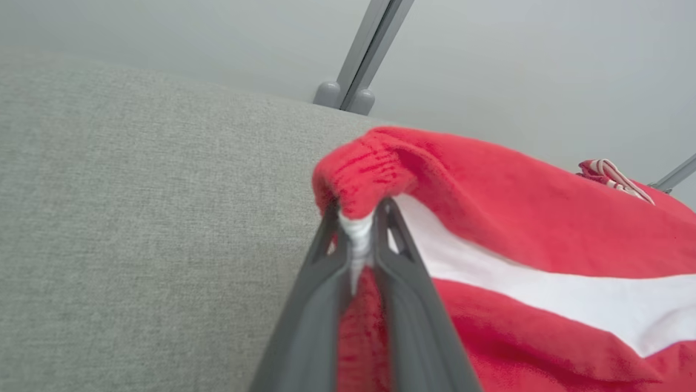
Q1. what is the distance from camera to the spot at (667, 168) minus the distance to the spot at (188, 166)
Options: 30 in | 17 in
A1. 30 in

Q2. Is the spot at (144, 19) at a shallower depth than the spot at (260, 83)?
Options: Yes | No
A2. Yes

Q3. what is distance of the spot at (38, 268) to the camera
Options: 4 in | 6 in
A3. 6 in

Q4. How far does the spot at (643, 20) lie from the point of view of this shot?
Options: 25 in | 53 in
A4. 25 in

